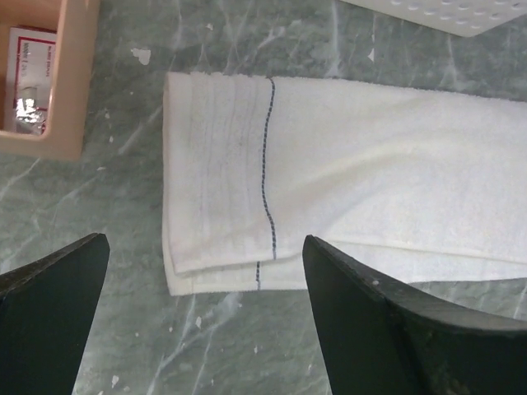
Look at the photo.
**Question:** Give the horizontal offset in the image from the fingertips to the cream-white towel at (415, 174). Don't use digits.
**Answer:** seven inches to the right

**Question:** lateral offset of the perforated white plastic basket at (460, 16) from the gripper fingers? Don't use digits.
**Answer:** seven inches to the right

**Question:** Along the approach direction, how far must the gripper still advance to reach the cream-white towel? Don't use digits.
**Answer:** five inches

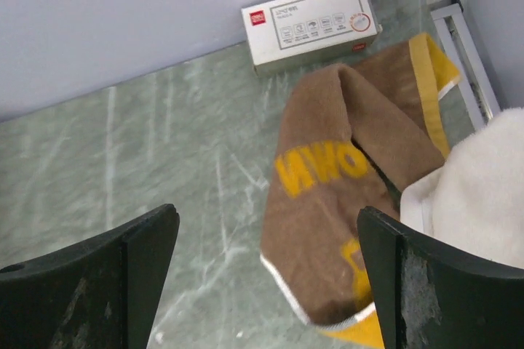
**Question:** Give the horizontal offset in the image from the fingertips to the cloth at (362, 127). Don't use digits.
**Answer:** three inches to the right

**Question:** Along the approach direction, how far must the gripper still advance to reach the cloth at (362, 127)? Don't use digits.
**Answer:** five inches

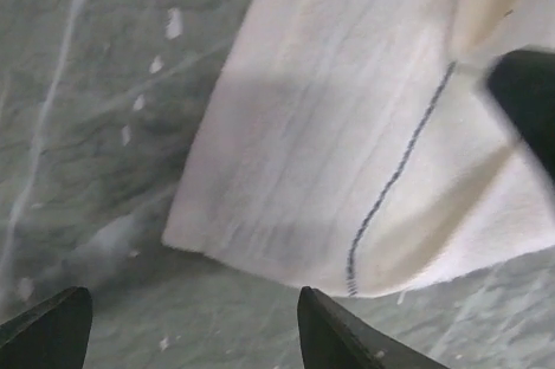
**Question:** Give the horizontal offset in the image from the fingertips to the nubby terry-cloth cream towel at (365, 189). Don't use digits.
**Answer:** two inches to the right

